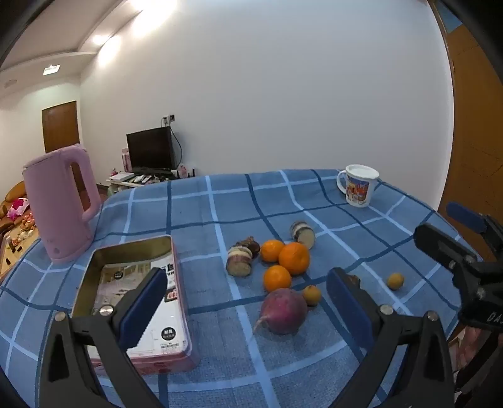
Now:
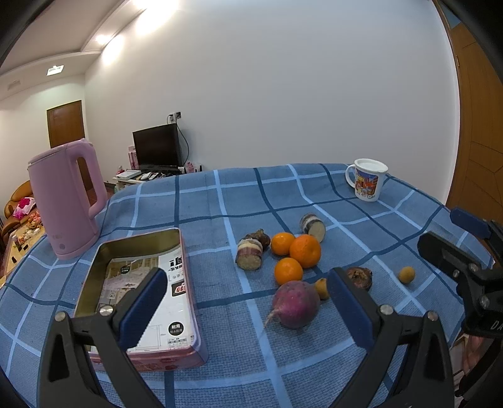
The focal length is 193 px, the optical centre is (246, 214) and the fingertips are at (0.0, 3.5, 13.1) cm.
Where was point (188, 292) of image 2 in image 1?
[179, 298]
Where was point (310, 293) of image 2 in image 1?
[297, 300]
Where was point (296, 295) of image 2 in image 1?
[283, 302]
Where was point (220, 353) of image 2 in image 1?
[211, 357]
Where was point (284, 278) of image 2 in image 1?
[273, 285]
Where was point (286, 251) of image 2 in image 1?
[275, 258]
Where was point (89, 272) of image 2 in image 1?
[84, 277]
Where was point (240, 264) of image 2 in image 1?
[231, 270]
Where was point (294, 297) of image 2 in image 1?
[281, 304]
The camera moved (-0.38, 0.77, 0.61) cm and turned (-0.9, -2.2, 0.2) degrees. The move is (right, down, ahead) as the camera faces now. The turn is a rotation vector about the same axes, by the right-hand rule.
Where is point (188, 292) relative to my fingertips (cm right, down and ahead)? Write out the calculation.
Match in image 1: (179, 298)
Lens distortion: too large to triangulate
Depth ≈ 18.1 cm
Right of the camera ≈ -6.0 cm
Down from the camera ≈ 8.1 cm
From the fingertips = (right, down, depth) - fingertips = (-6.0, 8.1, 18.1) - (0.0, 3.5, 13.1) = (-6.0, 4.6, 5.0) cm
Between the fingers? no
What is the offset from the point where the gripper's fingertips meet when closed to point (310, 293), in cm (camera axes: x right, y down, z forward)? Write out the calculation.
Match in image 1: (297, 300)
Lens distortion: too large to triangulate
Depth ≈ 17.0 cm
Right of the camera ≈ 6.2 cm
Down from the camera ≈ 7.8 cm
From the fingertips = (right, down, depth) - fingertips = (6.2, 7.8, 17.0) - (0.0, 3.5, 13.1) = (6.2, 4.3, 3.9) cm
Between the fingers? no
